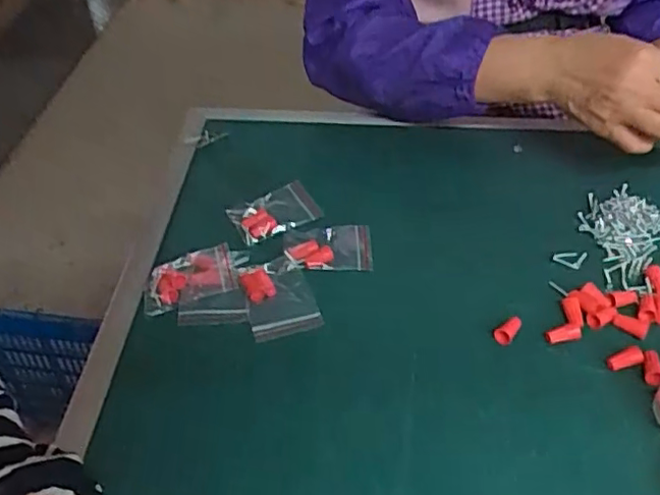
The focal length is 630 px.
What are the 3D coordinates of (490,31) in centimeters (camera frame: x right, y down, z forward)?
(14.9, -20.2, 58.3)

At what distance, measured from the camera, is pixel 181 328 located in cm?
45.0

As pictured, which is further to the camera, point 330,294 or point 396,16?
point 396,16

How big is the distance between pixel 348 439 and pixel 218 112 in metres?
0.410

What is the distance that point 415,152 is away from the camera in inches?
25.34

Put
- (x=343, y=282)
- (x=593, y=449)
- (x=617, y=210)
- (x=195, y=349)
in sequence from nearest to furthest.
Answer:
1. (x=593, y=449)
2. (x=195, y=349)
3. (x=343, y=282)
4. (x=617, y=210)

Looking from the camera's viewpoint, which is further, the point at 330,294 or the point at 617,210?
the point at 617,210

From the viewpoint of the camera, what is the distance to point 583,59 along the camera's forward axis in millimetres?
514

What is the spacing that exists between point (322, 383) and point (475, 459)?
110 millimetres

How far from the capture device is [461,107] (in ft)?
1.960

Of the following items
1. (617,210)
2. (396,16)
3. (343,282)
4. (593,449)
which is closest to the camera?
(593,449)

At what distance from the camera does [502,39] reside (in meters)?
0.551

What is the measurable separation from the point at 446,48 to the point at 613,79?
149 mm

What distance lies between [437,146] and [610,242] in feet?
0.701

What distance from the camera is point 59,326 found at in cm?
101.6

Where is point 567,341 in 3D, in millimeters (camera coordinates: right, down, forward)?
(166, 66, 437)

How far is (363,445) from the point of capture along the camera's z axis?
39.0cm

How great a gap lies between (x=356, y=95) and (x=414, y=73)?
0.299 feet

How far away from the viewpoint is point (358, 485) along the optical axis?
0.367 meters

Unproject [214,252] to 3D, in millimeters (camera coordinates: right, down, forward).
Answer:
(-90, 4, 487)

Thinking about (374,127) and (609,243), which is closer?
(609,243)

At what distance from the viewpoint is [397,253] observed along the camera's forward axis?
52.7 centimetres

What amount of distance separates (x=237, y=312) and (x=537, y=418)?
0.215m
